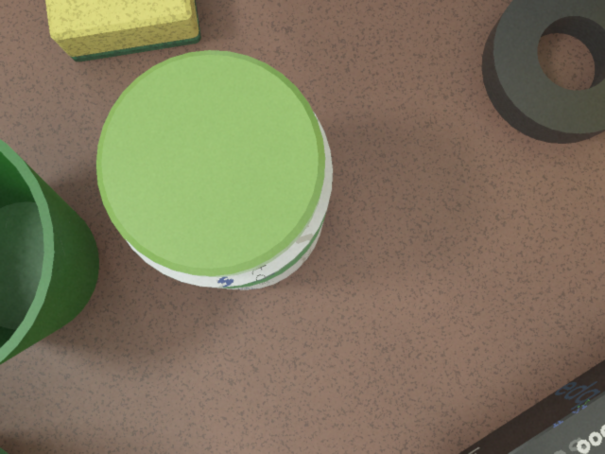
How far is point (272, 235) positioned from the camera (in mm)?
182

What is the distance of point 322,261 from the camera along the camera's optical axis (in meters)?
0.295

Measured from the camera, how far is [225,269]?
182 mm

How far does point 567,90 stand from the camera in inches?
11.13

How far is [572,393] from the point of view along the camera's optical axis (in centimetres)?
27.4

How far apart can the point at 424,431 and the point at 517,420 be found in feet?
0.125

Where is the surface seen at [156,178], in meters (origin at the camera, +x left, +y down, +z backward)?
(0.039, -0.013, -0.184)

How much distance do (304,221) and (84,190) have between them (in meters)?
0.150

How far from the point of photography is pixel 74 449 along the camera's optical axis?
0.942 ft

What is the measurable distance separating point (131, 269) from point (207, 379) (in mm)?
57

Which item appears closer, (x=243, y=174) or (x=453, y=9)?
(x=243, y=174)

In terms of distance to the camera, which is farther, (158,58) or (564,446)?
(158,58)

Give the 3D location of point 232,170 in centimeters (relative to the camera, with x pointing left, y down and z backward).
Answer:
(1.9, -1.5, -18.4)

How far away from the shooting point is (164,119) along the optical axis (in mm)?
185

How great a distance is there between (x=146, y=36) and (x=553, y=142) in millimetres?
181

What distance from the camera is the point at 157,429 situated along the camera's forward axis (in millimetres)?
288

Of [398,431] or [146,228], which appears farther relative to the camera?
[398,431]
